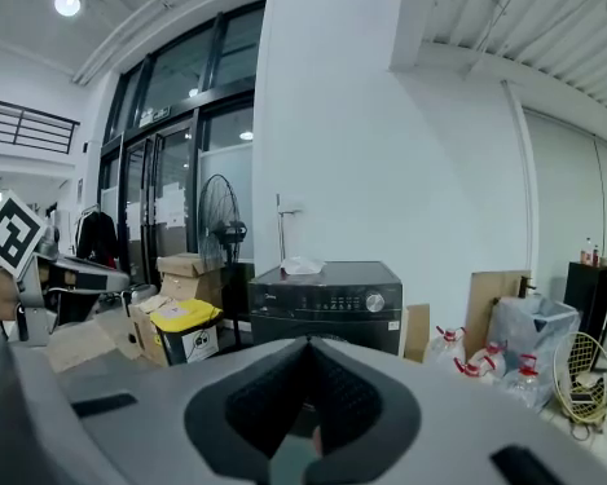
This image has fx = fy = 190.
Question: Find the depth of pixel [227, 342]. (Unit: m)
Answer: It's 1.744 m away.

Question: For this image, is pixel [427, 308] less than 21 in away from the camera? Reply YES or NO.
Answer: NO

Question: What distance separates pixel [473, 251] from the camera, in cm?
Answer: Approximately 121.3 cm.

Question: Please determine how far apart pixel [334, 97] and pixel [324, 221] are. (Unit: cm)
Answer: Close to 103.8 cm.

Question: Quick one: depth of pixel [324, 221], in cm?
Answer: Approximately 146.0 cm.

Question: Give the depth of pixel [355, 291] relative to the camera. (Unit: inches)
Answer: Maybe 26.4 in.

